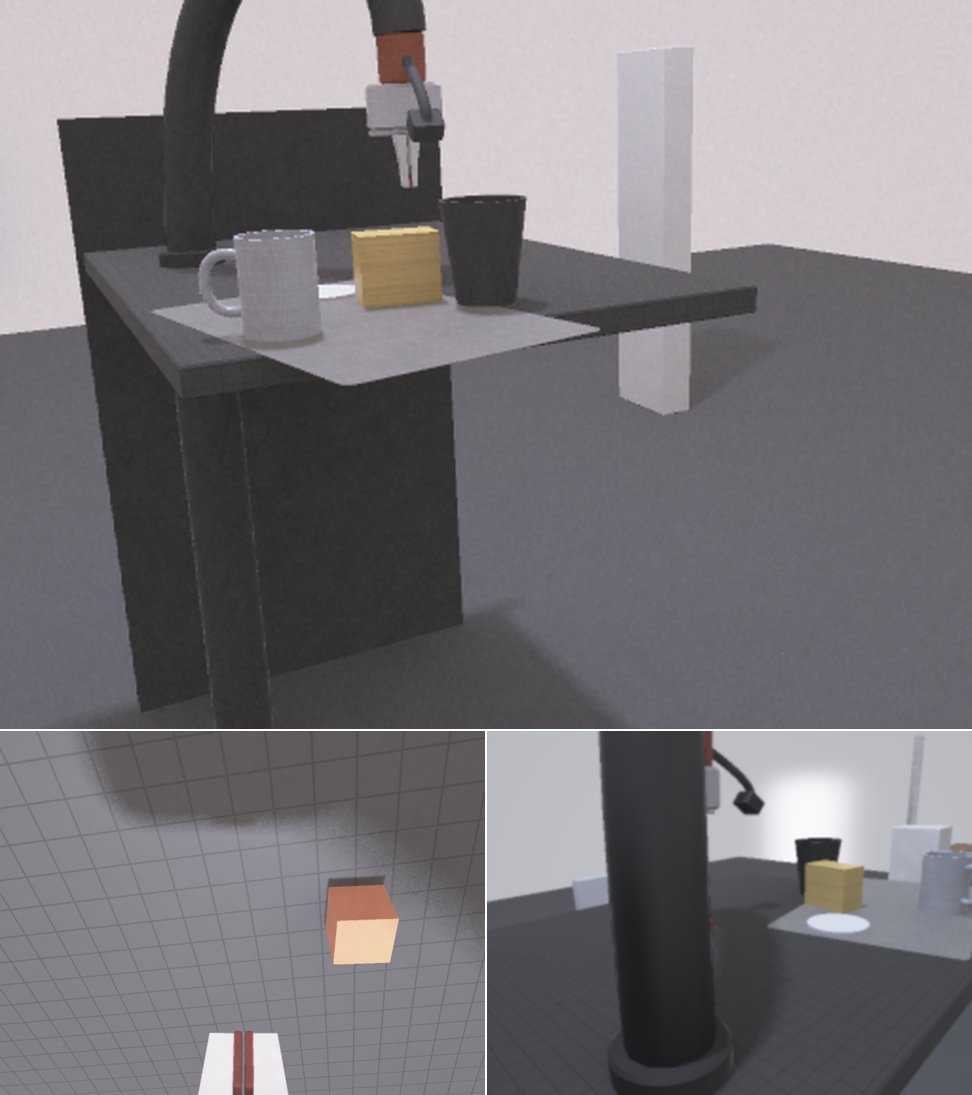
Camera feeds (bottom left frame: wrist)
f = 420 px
Input: Estimate the camera's range to the cube seen at column 360, row 925. Use mm. Roughly is fine. Answer in a sentence.
Output: The distance between the lens and the cube seen at column 360, row 925 is 182mm.
Input: So how far is the cube seen at column 360, row 925 from the point at column 321, row 833, in mm? Roughly is fine. Answer in a sentence.
Output: Taking depth into account, the cube seen at column 360, row 925 and the point at column 321, row 833 are 43mm apart.
Input: Now determine: the point at column 313, row 897 or the point at column 260, row 768, which is farther from the camera? Answer in a sentence.
Output: Seen from the camera, of the point at column 313, row 897 and the point at column 260, row 768 the further one is the point at column 313, row 897.
Input: Estimate the camera's range to the point at column 321, row 833. Use mm. Roughly is fine. Answer in a sentence.
Output: Looking through the camera, the point at column 321, row 833 is about 184mm away.
Input: Let me know the depth of the point at column 419, row 742. Use mm. Roughly is fine. Answer in a sentence.
Output: The point at column 419, row 742 has a depth from the camera of 160mm.
Input: Of the point at column 370, row 770 and the point at column 70, row 1019, which one is farther from the camera? Answer in a sentence.
Output: Of the point at column 70, row 1019 and the point at column 370, row 770, the more distant from the viewpoint is the point at column 70, row 1019.
